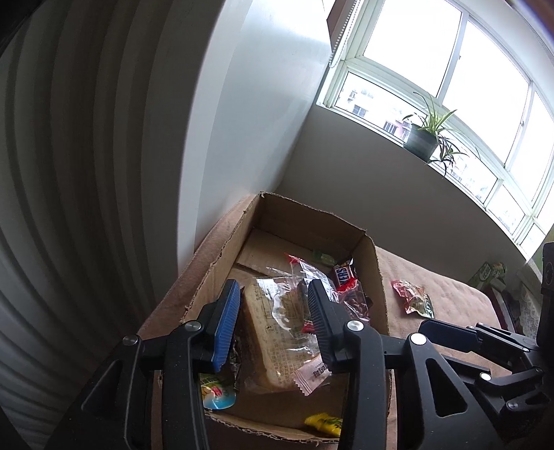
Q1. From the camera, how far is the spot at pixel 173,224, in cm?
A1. 15.4 centimeters.

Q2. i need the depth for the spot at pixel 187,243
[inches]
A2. 7.5 inches.

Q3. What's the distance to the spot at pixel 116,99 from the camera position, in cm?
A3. 10.8 centimeters.

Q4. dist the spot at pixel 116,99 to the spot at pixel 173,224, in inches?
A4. 4.4 inches.

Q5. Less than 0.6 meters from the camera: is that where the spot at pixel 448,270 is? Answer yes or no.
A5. No.

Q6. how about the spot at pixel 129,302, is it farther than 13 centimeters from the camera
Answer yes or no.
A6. Yes.

